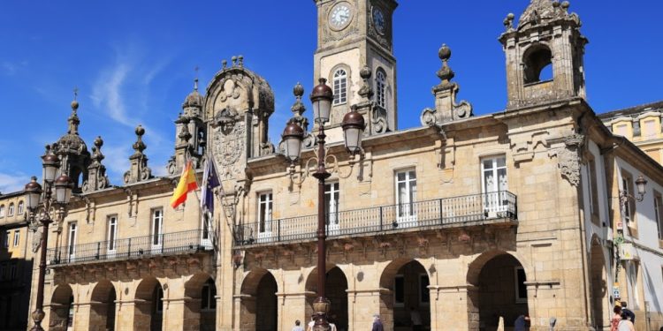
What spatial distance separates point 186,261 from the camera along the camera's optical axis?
26.5 meters

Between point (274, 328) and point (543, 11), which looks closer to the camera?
point (543, 11)

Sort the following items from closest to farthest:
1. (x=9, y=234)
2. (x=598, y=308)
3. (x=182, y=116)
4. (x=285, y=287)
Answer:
(x=598, y=308) < (x=285, y=287) < (x=182, y=116) < (x=9, y=234)

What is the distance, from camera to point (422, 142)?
2214 centimetres

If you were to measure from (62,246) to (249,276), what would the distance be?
471 inches

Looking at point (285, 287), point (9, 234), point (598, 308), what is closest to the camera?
point (598, 308)

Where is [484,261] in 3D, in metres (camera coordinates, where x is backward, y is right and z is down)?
(-20.50, 4.32, 2.71)

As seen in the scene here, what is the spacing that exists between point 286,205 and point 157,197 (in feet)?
22.4

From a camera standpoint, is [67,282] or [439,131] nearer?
[439,131]

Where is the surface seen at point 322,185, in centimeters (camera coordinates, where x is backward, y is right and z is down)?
(-1334, -17, 37)

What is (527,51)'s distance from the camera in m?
20.6

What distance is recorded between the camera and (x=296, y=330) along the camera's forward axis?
758 inches

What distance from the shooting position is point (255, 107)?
86.9ft

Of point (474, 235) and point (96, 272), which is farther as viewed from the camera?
point (96, 272)

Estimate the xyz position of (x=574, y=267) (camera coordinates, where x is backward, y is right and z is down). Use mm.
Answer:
(-18500, 6161, 2604)

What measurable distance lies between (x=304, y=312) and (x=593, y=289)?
8.72 m

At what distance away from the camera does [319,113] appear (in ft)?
46.5

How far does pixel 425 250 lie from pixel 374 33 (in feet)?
37.8

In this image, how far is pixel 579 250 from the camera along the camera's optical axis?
18.5m

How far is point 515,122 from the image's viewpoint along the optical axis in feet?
65.9

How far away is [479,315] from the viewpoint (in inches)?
875

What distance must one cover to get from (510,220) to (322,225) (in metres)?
7.98

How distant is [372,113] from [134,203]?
11.7m
